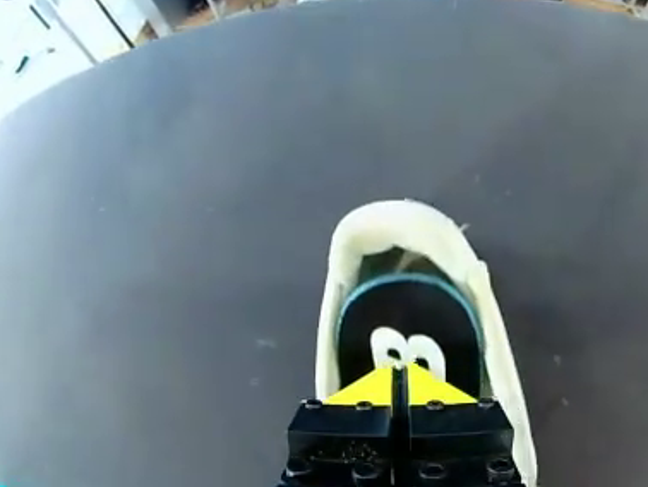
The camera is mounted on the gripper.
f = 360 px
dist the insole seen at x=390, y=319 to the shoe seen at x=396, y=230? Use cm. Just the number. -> 3.3
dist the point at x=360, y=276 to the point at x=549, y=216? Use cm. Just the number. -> 16.1
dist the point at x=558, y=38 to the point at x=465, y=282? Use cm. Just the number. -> 29.8
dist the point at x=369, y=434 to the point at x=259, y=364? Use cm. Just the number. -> 17.2
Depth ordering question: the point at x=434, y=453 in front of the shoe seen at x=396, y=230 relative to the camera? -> Yes.
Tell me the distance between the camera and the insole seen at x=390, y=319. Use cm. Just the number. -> 12.9
